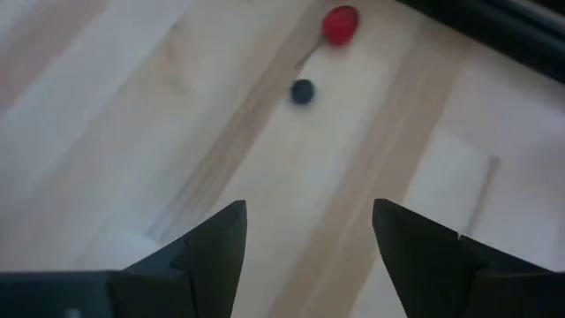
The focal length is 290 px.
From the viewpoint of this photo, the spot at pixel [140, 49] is 0.18 m away.
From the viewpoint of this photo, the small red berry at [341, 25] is 0.17 m away.
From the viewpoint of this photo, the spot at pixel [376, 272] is 0.15 m away.
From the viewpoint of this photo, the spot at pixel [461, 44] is 0.19 m away.
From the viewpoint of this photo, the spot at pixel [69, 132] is 0.16 m away.
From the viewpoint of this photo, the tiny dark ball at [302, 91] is 0.17 m away.
